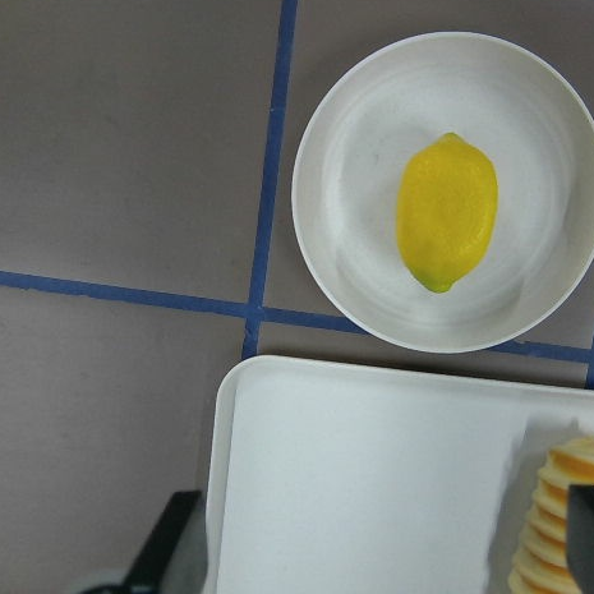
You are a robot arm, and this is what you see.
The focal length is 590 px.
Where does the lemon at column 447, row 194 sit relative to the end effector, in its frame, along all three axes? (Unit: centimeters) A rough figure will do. 5 to the right / 9 up / 19 forward
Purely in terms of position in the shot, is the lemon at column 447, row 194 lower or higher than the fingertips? higher
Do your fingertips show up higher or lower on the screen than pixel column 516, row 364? lower
